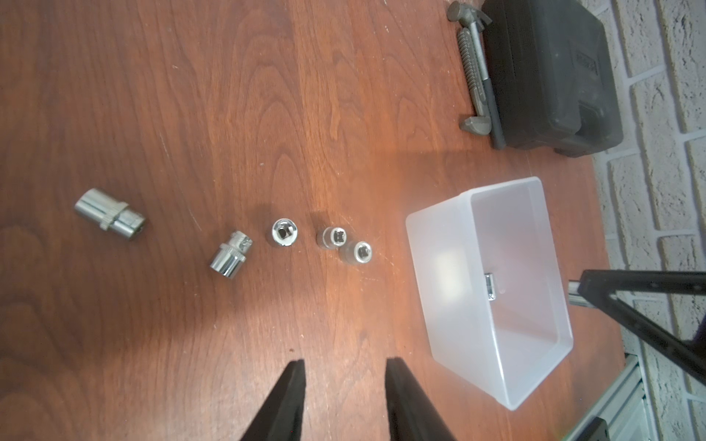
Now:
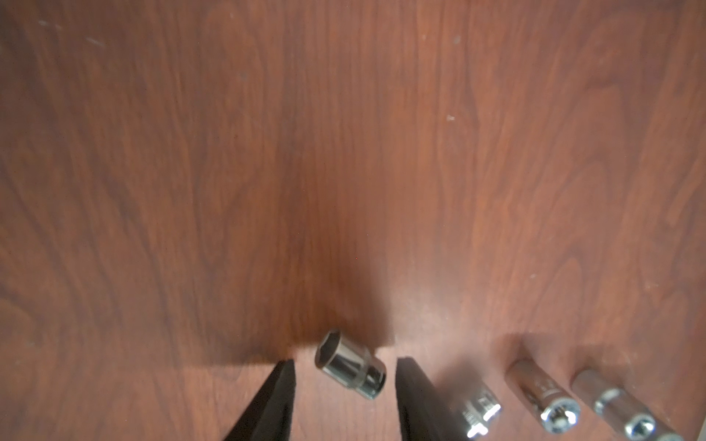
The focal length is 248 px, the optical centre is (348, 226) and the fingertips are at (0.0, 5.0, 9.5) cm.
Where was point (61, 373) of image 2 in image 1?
out of view
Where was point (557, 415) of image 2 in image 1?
[283, 229]
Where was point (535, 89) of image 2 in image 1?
[227, 61]
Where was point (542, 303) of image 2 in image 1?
[274, 182]
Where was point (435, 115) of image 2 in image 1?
[164, 64]
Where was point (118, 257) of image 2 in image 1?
out of view
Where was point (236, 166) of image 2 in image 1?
out of view
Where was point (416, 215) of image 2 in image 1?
[161, 119]
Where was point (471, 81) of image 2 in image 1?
[185, 50]
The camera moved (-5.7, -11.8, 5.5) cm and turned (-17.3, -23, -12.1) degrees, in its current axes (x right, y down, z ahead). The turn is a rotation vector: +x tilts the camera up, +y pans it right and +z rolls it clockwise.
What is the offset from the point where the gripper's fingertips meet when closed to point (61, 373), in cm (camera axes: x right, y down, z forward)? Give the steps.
Match in image 1: out of view, so can't triangulate
Depth ~ 9.4 cm
Right of the camera ~ -10.9 cm
Down from the camera ~ 5.2 cm
From the fingertips = (right, down, depth) - fingertips = (-10.9, 5.2, 9.4) - (0.0, 5.0, 9.5) = (-10.9, 0.2, -0.1) cm
Is that point where the fingertips would close? no
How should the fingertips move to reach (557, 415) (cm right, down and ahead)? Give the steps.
Match in image 1: (283, 229)
Lens distortion: small
Corrected for the turn = (283, 229) rotated by (17.3, 23, 12.1) degrees = (393, 149)
Parallax in y = 149 - 415 = -266 px
Pixels from centre = 149 - 226 = -77 px
Depth = (focal length * move down - pixels from centre * move ahead) / parallax = (248 * (-11.8) - (-77) * 5.5) / (-266) = (-2926.4 - (-423.5)) / (-266) = -2502.9 / (-266) = 9.4 cm
Right of the camera ~ 8.1 cm
Down from the camera ~ 6.8 cm
From the fingertips = (right, down, depth) - fingertips = (8.1, 6.8, 9.4) - (0.0, 5.0, 9.5) = (8.1, 1.8, -0.1) cm
Is that point where the fingertips would close? no
